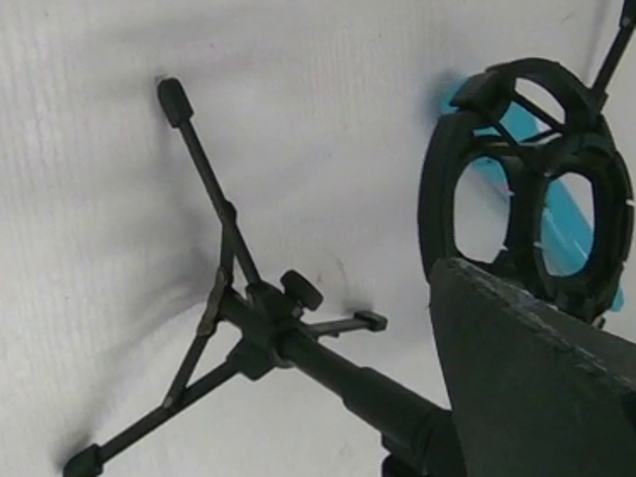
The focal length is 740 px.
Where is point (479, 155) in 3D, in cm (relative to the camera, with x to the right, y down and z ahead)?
(4.6, -2.5, 22.2)

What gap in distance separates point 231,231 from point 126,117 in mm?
72

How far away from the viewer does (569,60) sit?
0.504 metres

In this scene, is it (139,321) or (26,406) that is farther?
(139,321)

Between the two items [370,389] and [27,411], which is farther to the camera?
[27,411]

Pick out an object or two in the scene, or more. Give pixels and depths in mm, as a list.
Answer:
- stand (260, 321): 327 mm

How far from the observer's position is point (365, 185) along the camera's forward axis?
424mm

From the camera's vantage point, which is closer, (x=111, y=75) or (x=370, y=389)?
(x=370, y=389)

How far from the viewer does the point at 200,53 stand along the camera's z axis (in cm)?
34.5

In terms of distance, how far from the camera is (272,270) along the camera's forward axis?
0.399 m

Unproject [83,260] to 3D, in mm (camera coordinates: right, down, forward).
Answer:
(-109, 10, 334)

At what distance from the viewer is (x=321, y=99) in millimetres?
392

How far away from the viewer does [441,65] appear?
0.438m

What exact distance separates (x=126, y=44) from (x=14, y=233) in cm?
9.8

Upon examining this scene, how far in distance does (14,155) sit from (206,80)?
0.098m

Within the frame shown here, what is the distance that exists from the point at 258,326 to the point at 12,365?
4.48 inches

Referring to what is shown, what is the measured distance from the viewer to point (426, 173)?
21.8cm

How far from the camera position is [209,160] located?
361 millimetres
